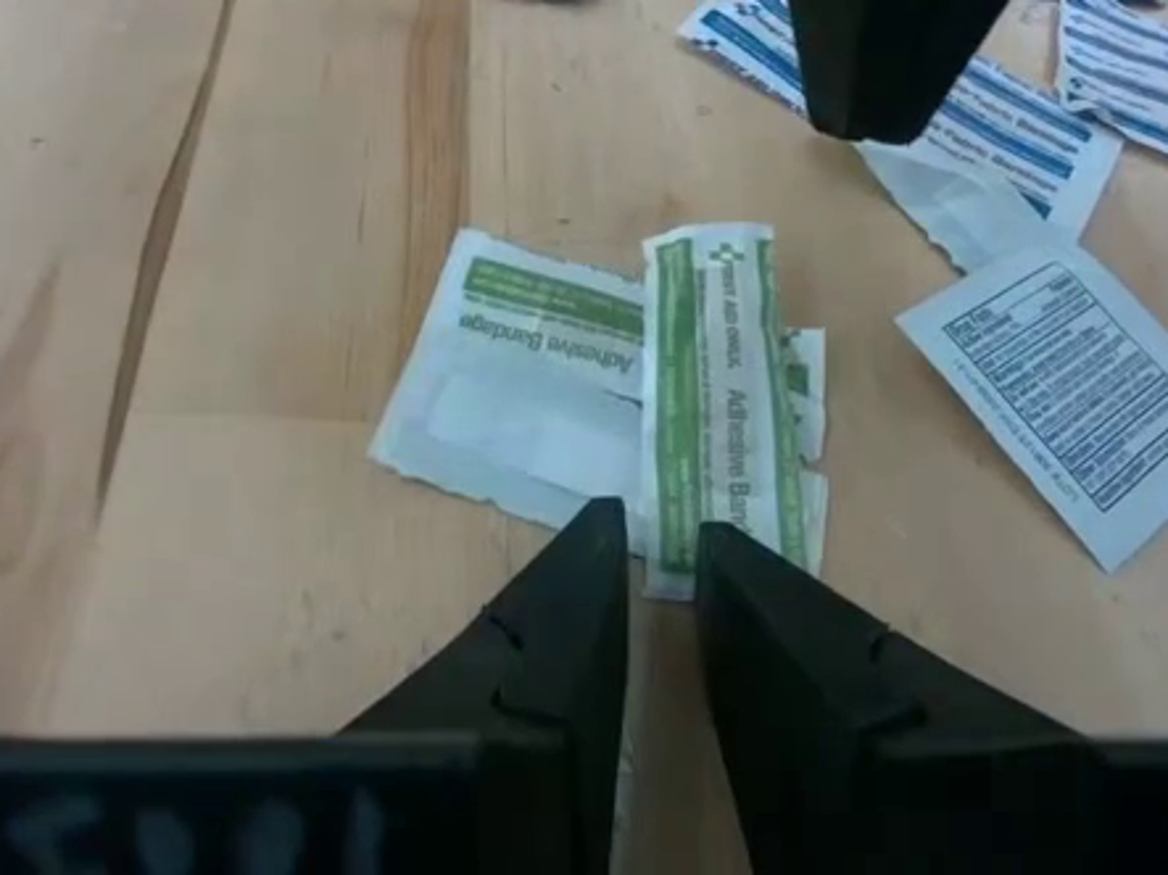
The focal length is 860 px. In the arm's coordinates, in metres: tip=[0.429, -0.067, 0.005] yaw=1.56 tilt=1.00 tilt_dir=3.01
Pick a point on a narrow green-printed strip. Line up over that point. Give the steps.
Narrow green-printed strip: pixel (673, 531)
Going straight down, the gripper lands at: (653, 560)
Error right in the picture: about 0.002 m
Error up in the picture: about 0.004 m
Picture right, in the arm's axes = (cos(yaw), sin(yaw)) = (cos(1.56), sin(1.56)) = (0.011, 1.000)
Picture up, in the arm's axes = (-sin(yaw), cos(yaw)) = (-1.000, 0.011)
Move = error right * picture right + error up * picture up = 0.002 * (0.011, 1.000) + 0.004 * (-1.000, 0.011) = (-0.004, 0.002) m
Target = tip + move = (0.429, -0.067) + (-0.004, 0.002) = (0.425, -0.065) m
Length of the move = sqrt((-0.004)^2 + 0.002^2) = 0.004 m
Lined up to begin with (within 0.02 m)? 0.004 < 0.02, so yes
